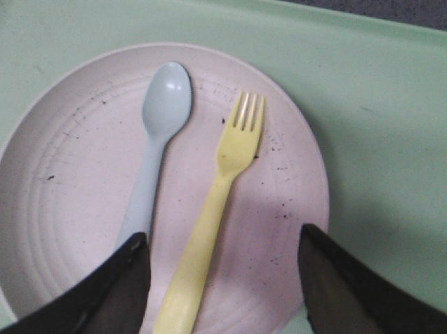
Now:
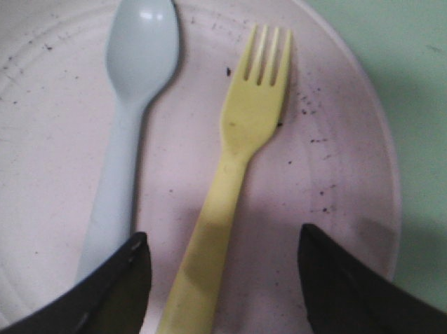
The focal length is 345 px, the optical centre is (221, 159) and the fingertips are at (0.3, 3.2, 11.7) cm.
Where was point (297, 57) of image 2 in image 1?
[269, 113]
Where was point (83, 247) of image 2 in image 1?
[117, 238]
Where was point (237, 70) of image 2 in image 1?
[228, 120]
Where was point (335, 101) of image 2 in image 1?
[292, 142]
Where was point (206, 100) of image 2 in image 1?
[207, 139]
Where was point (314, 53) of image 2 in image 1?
[279, 111]
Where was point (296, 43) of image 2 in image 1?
[268, 104]
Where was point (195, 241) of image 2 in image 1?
[194, 234]
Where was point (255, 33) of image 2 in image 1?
[241, 96]
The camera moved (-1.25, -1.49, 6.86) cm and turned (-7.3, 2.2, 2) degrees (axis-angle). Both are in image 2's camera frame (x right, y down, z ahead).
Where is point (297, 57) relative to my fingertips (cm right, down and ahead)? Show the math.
Match in image 1: (269, 113)
Lens distortion: small
Without the rotation = (269, 113) rotated by (7.3, -2.2, -2) degrees = (254, 66)
Disparity in x = 254 − 297 = -43 px
Pixels from centre = 254 − 221 = 33 px
Depth = (focal length × move right − pixels from centre × move ahead) / disparity = (345 × (-1.25) − 33 × 6.86) / (-43) = (-431.25 − 226.38) / (-43) = -657.63 / (-43) = 15.3 cm
Right of the camera = (x − centre x) × depth / focal length = (297 − 221) × 15.3 / 345 = 3.4 cm
Down from the camera = (y − centre y) × depth / focal length = (57 − 159) × 15.3 / 345 = -4.5 cm
Offset = (right, down, depth) − fingertips = (3.4, -4.5, 15.3) − (0.3, 3.2, 11.7) = (3.1, -7.7, 3.6) cm
Is that point where the fingertips would close? no
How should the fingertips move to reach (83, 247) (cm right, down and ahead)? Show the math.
Match in image 1: (117, 238)
Lens distortion: small
Without the rotation = (117, 238) rotated by (7.3, -2.2, -2) degrees = (107, 197)
Disparity in y = 197 − 247 = -50 px
Pixels from centre = 197 − 159 = 38 px
Depth = (focal length × move down − pixels from centre × move ahead) / disparity = (345 × (-1.49) − 38 × 6.86) / (-50) = (-514.05 − 260.68) / (-50) = -774.73 / (-50) = 15.5 cm
Right of the camera = (x − centre x) × depth / focal length = (83 − 221) × 15.5 / 345 = -6.2 cm
Down from the camera = (y − centre y) × depth / focal length = (247 − 159) × 15.5 / 345 = 4.0 cm
Offset = (right, down, depth) − fingertips = (-6.2, 4.0, 15.5) − (0.3, 3.2, 11.7) = (-6.5, 0.8, 3.8) cm
Is that point where the fingertips would close? no
